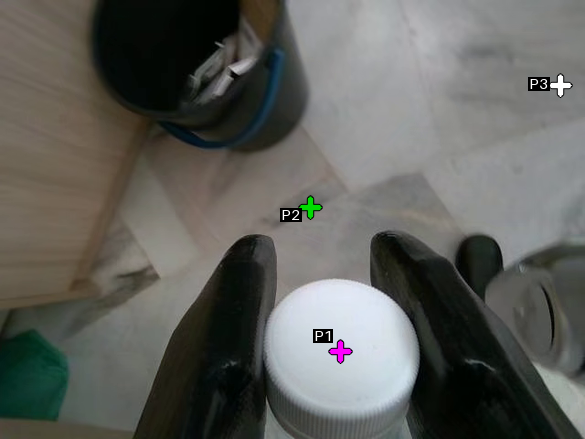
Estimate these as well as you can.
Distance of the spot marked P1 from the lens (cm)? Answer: roughly 6.3 centimeters
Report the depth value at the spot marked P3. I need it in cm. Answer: roughly 60.4 centimeters
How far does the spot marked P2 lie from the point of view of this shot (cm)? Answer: roughly 69.4 centimeters
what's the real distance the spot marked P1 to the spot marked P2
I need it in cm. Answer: roughly 63.2 centimeters
